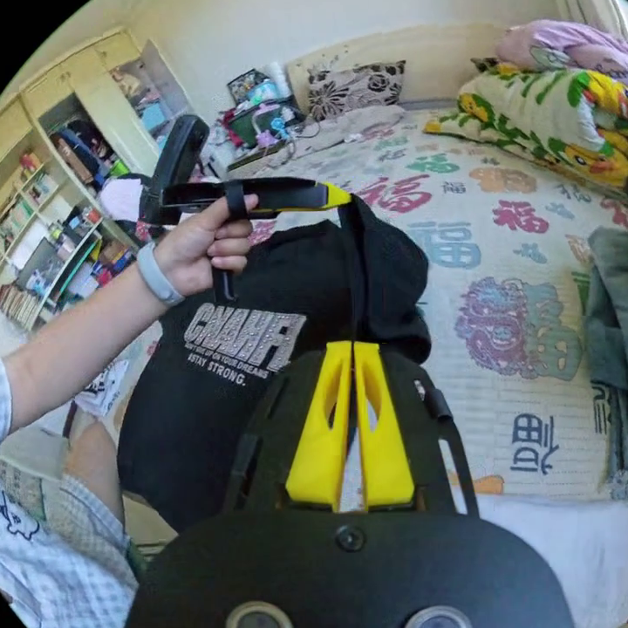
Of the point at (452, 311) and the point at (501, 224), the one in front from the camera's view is the point at (452, 311).
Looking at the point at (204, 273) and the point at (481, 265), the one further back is the point at (481, 265).
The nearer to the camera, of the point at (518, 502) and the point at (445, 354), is the point at (518, 502).
